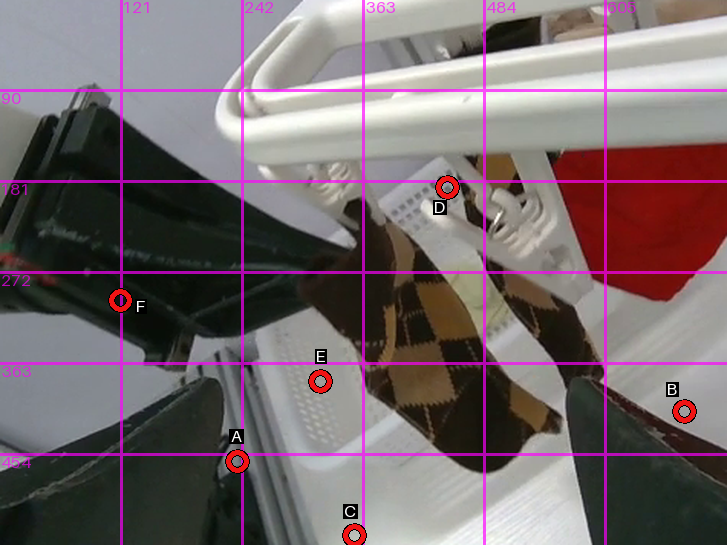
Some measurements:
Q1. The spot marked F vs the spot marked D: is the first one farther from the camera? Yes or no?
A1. No.

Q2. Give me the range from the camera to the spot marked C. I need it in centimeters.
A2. Around 54.0 cm.

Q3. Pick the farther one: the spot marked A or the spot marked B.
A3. The spot marked A.

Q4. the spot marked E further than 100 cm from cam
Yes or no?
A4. No.

